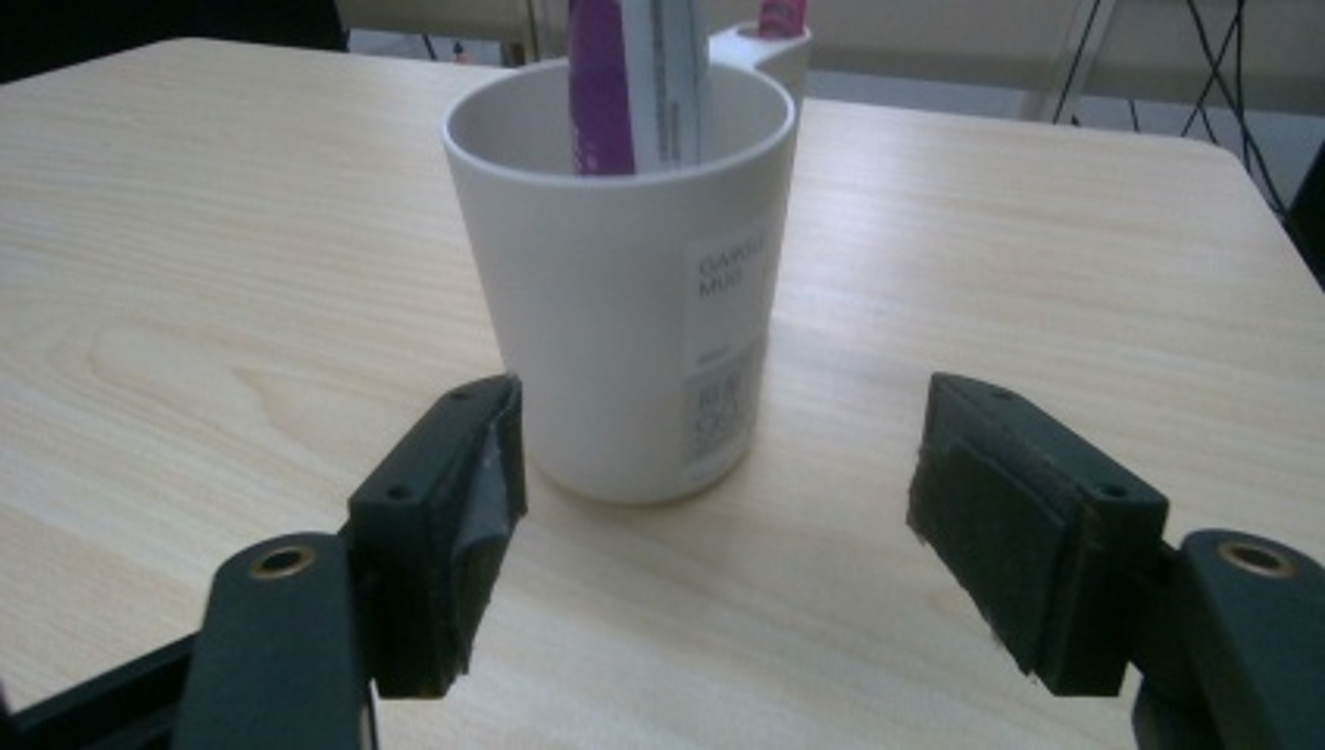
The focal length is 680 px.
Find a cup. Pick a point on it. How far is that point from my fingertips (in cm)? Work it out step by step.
Where the fingertips would meet: pixel (715, 415), depth: about 11.2 cm
Cup: pixel (626, 260), depth: about 13.2 cm
Forward = object depth - fingertip depth = 13.2 - 11.2 = 2.0 cm
Right of the fingertips: about -1.6 cm
Down from the fingertips: about -2.9 cm
Straight-line distance = sqrt(forward^2 + right^2 + down^2) = sqrt(2.0^2 + (-1.6)^2 + (-2.9)^2) = 3.9 cm
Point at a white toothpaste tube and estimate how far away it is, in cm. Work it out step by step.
Position in the image: (635, 39)
Edges: (570, 87), (707, 87)
Size in the image = 707 - 570 = 137 px
Real size: about 2.7 cm
Distance from the camera = focal length * real size / size in the image = 680 * 2.7 / 137 = 13.4 cm
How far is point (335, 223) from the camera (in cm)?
32.1
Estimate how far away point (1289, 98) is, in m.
1.21
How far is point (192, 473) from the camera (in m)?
0.20
